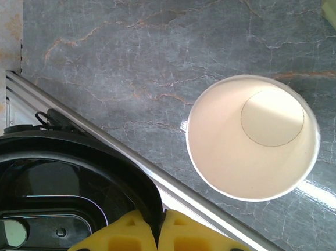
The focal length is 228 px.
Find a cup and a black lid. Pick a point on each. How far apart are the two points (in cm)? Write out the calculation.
Cup: at (252, 136), depth ~ 25.2 cm
Black lid: at (57, 197), depth ~ 10.2 cm
Difference across the image ~ 15.2 cm
Depth difference = 25.2 - 10.2 = 15.0 cm
Total distance = sqrt(difference across the image**2 + depth difference**2) = sqrt(15.2**2 + 15.0**2) = 21.4 cm
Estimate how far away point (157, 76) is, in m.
0.32
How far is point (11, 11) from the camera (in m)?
0.54
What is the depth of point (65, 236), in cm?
10.4
